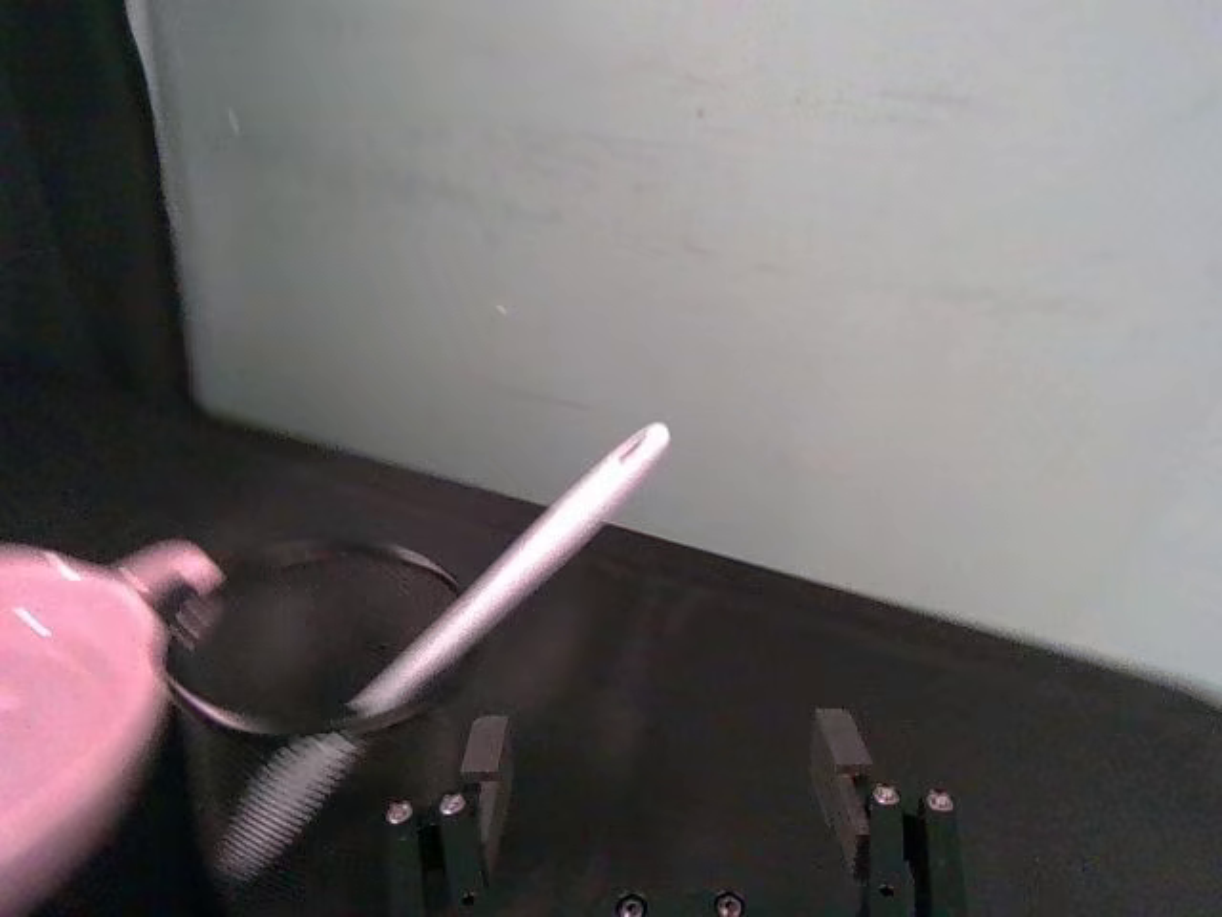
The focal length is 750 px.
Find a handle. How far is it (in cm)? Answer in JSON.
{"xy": [579, 514], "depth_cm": 20.1}
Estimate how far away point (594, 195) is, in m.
0.719
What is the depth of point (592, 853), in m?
0.291
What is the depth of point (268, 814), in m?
0.203
